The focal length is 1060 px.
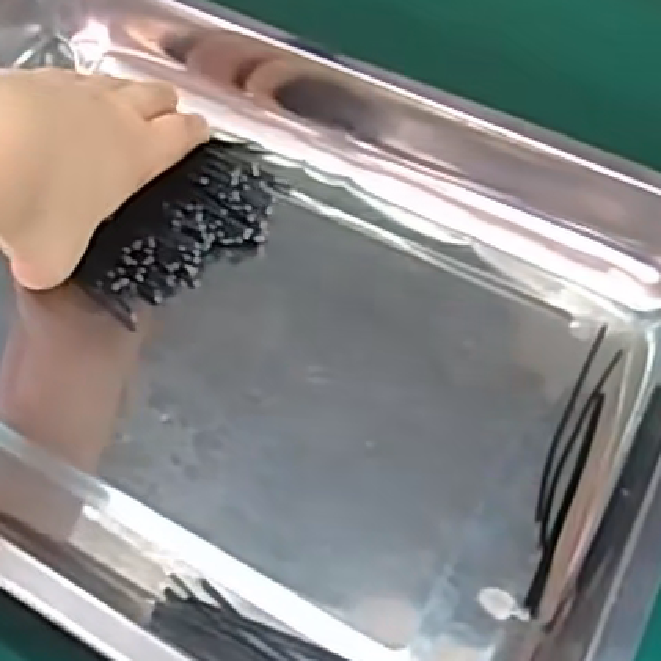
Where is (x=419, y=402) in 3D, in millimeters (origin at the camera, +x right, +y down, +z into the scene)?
(33, 25, 398)

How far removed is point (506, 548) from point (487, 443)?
4.0 centimetres

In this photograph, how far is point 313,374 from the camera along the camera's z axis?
0.404 meters

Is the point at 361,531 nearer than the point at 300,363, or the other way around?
the point at 361,531

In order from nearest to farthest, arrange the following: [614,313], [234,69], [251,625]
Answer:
1. [251,625]
2. [614,313]
3. [234,69]

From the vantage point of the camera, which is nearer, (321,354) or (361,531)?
(361,531)

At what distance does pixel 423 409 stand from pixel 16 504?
0.475 ft

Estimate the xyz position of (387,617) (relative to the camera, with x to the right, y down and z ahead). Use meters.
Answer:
(0.017, 0.088, 0.348)

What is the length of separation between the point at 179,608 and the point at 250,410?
7.6 centimetres

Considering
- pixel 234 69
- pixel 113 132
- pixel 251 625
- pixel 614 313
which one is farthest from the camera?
pixel 234 69

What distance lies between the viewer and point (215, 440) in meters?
0.383

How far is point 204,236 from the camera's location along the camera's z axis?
0.431m

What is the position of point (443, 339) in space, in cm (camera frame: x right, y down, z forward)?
(4.3, 0.3, 41.5)

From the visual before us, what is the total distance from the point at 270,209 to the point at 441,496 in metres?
0.145

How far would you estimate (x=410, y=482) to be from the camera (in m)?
0.377

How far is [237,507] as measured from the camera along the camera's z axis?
0.368 meters

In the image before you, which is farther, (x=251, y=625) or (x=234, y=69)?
(x=234, y=69)

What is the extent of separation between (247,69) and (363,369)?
18.1 centimetres

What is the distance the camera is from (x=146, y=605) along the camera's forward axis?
0.341 metres

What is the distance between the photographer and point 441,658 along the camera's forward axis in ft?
1.117

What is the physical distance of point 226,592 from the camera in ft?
1.143

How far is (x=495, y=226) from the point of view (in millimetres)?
455
